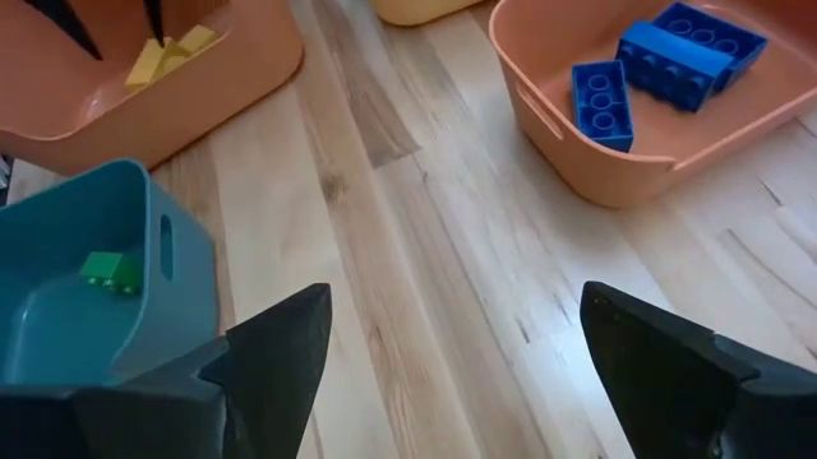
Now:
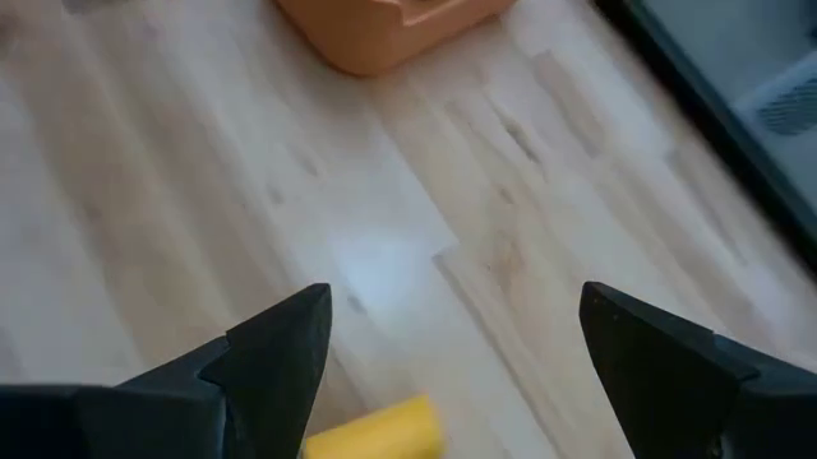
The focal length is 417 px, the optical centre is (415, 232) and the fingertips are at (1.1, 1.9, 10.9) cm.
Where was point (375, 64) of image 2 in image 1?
[633, 200]
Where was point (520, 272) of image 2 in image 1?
out of view
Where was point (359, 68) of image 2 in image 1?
[613, 202]
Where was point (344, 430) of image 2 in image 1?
out of view
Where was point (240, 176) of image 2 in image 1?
[493, 310]
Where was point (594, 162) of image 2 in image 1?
out of view
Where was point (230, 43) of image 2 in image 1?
[489, 182]
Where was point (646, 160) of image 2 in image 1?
out of view
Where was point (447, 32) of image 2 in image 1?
[724, 155]
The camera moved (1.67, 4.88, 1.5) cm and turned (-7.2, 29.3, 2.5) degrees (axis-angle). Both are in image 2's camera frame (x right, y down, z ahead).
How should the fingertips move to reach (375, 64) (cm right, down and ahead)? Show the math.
In image 1: (633, 200)
Lens distortion: small
Without the rotation = (633, 200) rotated by (7.2, -29.3, -2.5) degrees = (402, 148)
Parallax in y = 148 - 64 = 84 px
Pixels from centre = 148 - 232 = -84 px
Depth = (focal length × move down - pixels from centre × move ahead) / parallax = (417 × 4.88 - (-84) × 1.5) / 84 = (2034.96 - (-126)) / 84 = 2160.96 / 84 = 25.7 cm
Right of the camera ≈ -2.4 cm
Down from the camera ≈ -10.5 cm
From the fingertips = (right, down, depth) - fingertips = (-2.4, -10.5, 25.7) - (1.1, 1.9, 10.9) = (-3.5, -12.4, 14.8) cm
If I closed now, would that point be between the fingertips? no
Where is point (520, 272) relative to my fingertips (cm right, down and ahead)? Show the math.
In image 1: out of view, so can't triangulate
Depth ≈ 26.0 cm
Right of the camera = (x - centre x) × depth / focal length = (520 - 415) × 26.0 / 417 = 6.5 cm
Down from the camera = (y - centre y) × depth / focal length = (272 - 232) × 26.0 / 417 = 2.5 cm
From the fingertips = (right, down, depth) - fingertips = (6.5, 2.5, 26.0) - (1.1, 1.9, 10.9) = (5.4, 0.6, 15.1) cm
If I closed now, would that point be between the fingertips? no
